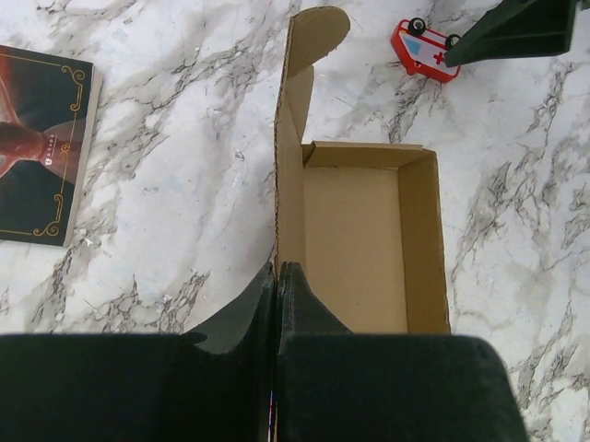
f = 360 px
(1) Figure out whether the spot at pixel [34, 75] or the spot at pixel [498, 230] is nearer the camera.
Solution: The spot at pixel [34, 75].
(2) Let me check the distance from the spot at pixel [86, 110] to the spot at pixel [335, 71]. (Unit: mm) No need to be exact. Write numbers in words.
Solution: Two hundred fifteen millimetres.
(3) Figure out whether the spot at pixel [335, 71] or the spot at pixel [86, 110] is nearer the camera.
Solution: The spot at pixel [86, 110].
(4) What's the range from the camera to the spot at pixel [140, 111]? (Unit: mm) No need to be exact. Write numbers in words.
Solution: Three hundred two millimetres.
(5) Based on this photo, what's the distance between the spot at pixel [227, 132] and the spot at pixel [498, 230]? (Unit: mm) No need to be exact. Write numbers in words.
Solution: Two hundred seventy millimetres.
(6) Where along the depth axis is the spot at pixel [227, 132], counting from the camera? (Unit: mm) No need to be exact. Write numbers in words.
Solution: Three hundred thirteen millimetres.
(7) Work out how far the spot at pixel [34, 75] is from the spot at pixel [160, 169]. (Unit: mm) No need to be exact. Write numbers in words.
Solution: One hundred fourteen millimetres.
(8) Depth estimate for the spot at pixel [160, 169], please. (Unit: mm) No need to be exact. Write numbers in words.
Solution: Two hundred ninety-nine millimetres.
